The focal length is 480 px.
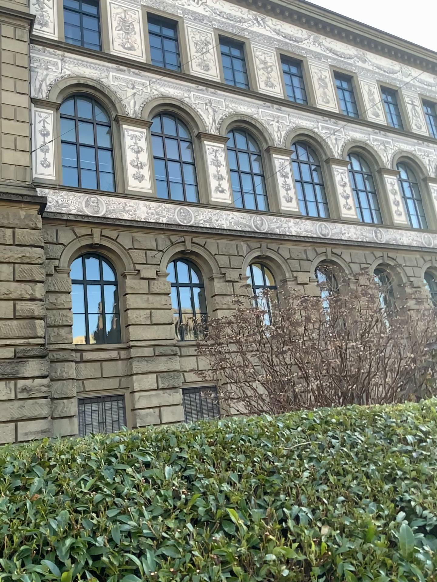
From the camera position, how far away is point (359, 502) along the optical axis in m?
1.61

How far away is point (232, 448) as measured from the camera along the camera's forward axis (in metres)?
1.92

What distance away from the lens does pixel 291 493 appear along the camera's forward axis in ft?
5.40

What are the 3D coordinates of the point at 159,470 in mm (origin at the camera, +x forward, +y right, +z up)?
(1679, -202, -646)

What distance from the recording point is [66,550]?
49.5 inches

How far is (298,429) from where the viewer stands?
218 cm

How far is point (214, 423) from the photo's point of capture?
7.44 feet

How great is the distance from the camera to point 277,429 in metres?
2.17

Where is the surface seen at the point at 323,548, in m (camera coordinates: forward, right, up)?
(1.37, 0.30, -0.75)

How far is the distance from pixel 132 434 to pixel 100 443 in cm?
23

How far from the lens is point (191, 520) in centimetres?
143

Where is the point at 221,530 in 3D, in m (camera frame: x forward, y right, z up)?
(1.42, 0.01, -0.72)

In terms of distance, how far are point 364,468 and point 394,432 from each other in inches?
17.1

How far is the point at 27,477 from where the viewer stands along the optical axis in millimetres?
1530
